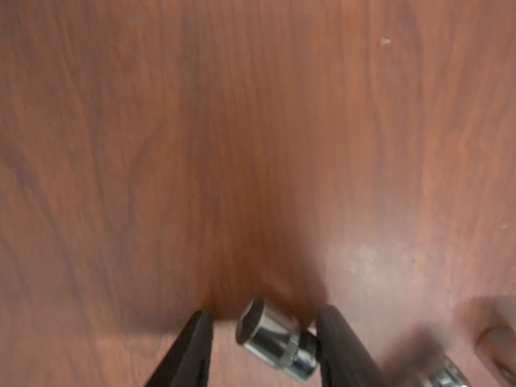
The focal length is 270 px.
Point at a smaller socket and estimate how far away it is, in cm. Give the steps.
Location: (269, 332)
Edge pixels: (241, 316), (317, 363)
Size in the image = sqrt((317 - 241)**2 + (363 - 316)**2) = 89 px
Real size ~ 2.8 cm
Distance = focal length * real size / size in the image = 270 * 2.8 / 89 = 8.5 cm
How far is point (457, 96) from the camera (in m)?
0.083
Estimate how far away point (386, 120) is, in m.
0.083
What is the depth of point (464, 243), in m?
0.094
